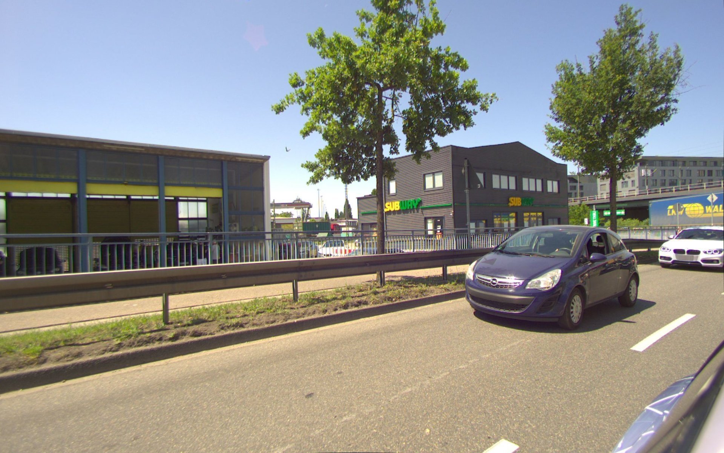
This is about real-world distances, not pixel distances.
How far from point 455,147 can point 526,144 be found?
31.5 ft

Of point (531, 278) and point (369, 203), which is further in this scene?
point (369, 203)

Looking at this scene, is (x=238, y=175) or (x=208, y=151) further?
(x=238, y=175)

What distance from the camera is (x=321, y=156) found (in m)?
8.19

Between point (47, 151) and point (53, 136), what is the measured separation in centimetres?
105

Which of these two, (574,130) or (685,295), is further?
(574,130)

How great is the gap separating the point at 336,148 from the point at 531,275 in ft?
15.9

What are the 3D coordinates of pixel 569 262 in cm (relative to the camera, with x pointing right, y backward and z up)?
(312, -551, -57)

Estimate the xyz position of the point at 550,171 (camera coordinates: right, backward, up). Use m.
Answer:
(17.62, -34.14, 4.48)

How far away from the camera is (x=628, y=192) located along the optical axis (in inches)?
2972

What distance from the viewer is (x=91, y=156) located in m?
16.6

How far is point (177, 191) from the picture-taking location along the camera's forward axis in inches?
742

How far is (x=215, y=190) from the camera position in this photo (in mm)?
19973

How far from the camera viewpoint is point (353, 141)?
9.20m

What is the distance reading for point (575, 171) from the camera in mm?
15168

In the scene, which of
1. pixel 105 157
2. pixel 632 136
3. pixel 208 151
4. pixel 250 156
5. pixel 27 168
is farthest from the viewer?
pixel 250 156

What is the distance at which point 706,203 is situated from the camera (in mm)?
32891

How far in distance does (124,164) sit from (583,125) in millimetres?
19462

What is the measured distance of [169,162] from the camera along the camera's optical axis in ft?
60.9

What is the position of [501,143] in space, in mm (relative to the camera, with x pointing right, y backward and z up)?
(11227, -29186, 5902)

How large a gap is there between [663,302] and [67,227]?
2986cm

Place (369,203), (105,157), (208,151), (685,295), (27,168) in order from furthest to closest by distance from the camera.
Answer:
(369,203), (208,151), (105,157), (27,168), (685,295)

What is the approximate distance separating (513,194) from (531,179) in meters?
3.70
